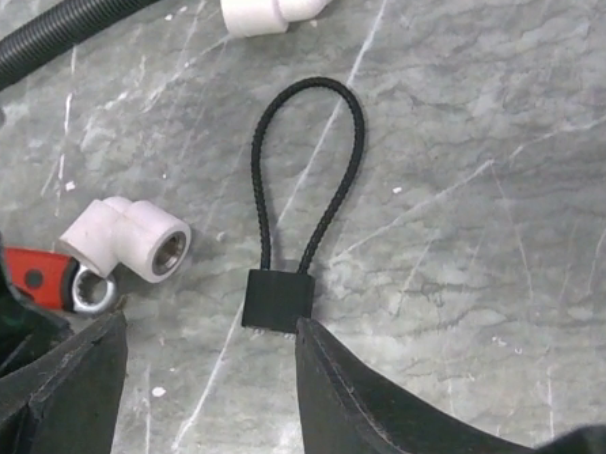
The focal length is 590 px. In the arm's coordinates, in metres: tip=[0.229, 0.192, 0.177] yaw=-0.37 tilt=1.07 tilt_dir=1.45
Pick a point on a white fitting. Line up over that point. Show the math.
White fitting: pixel (124, 233)
Going straight down, the gripper lands at: (351, 338)
Offset right in the picture ≈ -0.110 m
Offset up in the picture ≈ 0.055 m
Picture right, in the arm's axes = (cos(yaw), sin(yaw)) = (cos(-0.37), sin(-0.37)) = (0.932, -0.362)
Picture up, in the arm's axes = (-sin(yaw), cos(yaw)) = (0.362, 0.932)
Move = offset right * picture right + offset up * picture up = -0.110 * (0.932, -0.362) + 0.055 * (0.362, 0.932) = (-0.083, 0.091) m
Target = tip + move = (0.229, 0.192) + (-0.083, 0.091) = (0.146, 0.283) m
Distance to move = sqrt((-0.083)^2 + 0.091^2) = 0.123 m
Lined up before moving (within 0.02 m)? 0.123 >= 0.02, so no
